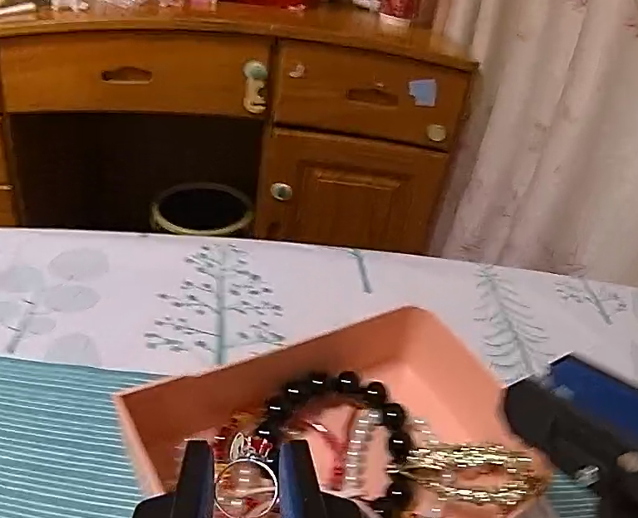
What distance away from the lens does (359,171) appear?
932 millimetres

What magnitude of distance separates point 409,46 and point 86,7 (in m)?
0.57

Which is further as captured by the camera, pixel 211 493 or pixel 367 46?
pixel 367 46

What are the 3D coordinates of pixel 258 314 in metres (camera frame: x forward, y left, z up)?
(0.324, 0.038, -0.035)

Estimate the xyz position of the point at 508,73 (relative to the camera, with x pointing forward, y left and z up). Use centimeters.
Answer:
(73.1, -30.4, 29.5)

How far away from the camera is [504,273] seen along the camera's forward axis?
415mm

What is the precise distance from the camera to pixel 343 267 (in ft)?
1.24

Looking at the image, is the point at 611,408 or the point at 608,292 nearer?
the point at 611,408

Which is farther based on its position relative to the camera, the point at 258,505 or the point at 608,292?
the point at 608,292

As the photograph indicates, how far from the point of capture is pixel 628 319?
0.40 meters

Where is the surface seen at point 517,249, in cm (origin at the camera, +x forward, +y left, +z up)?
(67.5, -27.7, 1.9)

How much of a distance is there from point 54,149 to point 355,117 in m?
0.67

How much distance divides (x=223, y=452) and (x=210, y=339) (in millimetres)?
87

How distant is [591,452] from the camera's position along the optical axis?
11.5 cm

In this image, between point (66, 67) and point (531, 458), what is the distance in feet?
2.87

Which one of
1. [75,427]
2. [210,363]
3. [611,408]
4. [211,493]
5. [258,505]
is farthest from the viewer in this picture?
[210,363]

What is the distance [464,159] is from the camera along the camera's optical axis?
2.976 feet

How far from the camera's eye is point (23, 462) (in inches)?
8.14

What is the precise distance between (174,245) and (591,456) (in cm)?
31.5

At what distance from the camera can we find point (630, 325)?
1.300 ft

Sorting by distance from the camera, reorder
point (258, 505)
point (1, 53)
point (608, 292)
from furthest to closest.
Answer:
point (1, 53) → point (608, 292) → point (258, 505)

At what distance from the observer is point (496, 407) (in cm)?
24.9

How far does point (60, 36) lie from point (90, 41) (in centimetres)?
5.7
